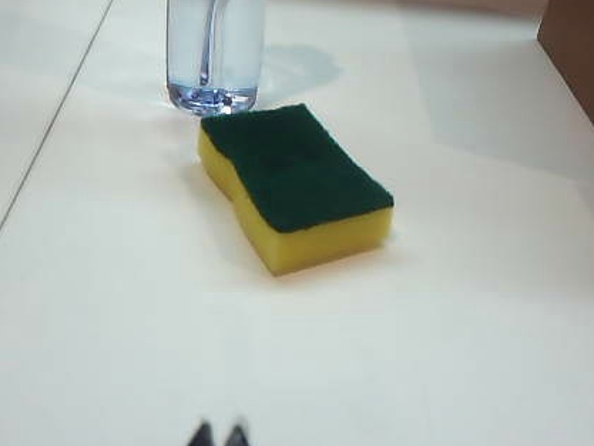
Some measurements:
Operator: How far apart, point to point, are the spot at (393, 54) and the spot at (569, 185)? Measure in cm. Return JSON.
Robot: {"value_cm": 18.8}
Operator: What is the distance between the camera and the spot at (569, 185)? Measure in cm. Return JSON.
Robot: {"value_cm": 41.2}
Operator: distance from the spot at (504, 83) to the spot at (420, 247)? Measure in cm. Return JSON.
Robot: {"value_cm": 22.5}
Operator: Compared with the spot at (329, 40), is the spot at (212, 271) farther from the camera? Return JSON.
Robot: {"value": false}
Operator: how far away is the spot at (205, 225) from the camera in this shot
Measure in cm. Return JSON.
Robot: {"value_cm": 34.2}
